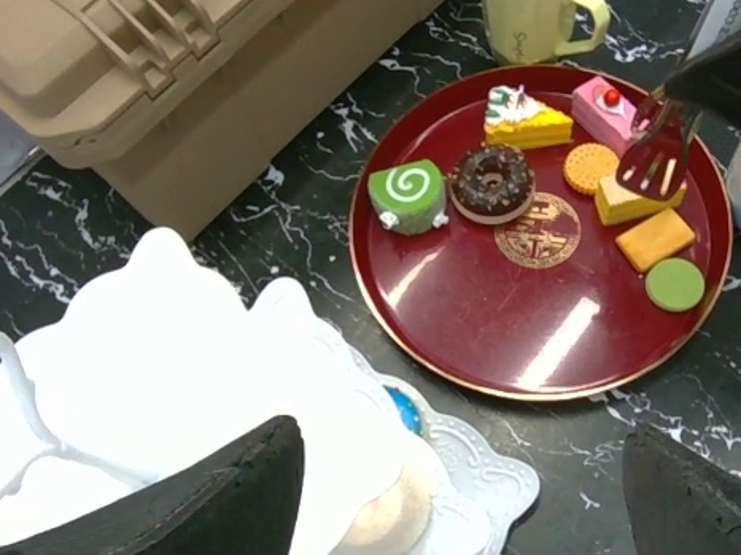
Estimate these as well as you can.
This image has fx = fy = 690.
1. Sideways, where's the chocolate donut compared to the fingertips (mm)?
22 mm to the right
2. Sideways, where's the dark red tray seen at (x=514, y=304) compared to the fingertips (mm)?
37 mm to the right
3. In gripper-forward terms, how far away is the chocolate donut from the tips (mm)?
385 mm
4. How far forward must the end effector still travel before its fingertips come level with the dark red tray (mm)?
293 mm
